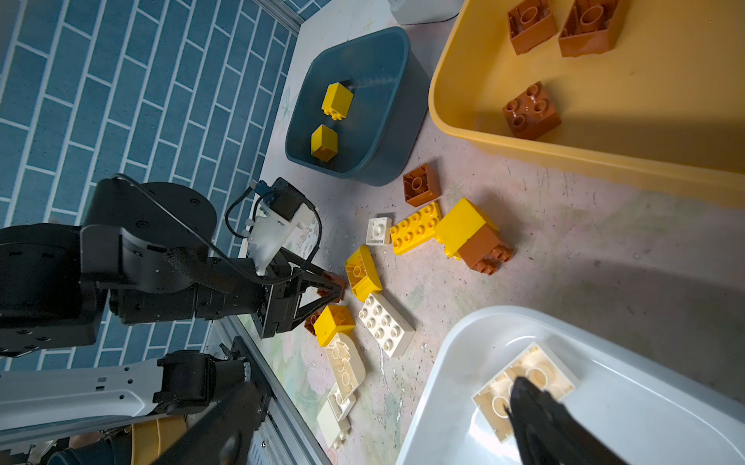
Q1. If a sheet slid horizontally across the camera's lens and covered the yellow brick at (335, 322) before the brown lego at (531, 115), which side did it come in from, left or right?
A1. Left

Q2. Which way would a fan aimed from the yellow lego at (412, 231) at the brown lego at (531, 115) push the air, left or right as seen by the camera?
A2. Right

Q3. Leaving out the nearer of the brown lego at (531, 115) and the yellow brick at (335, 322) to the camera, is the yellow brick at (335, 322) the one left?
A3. Yes

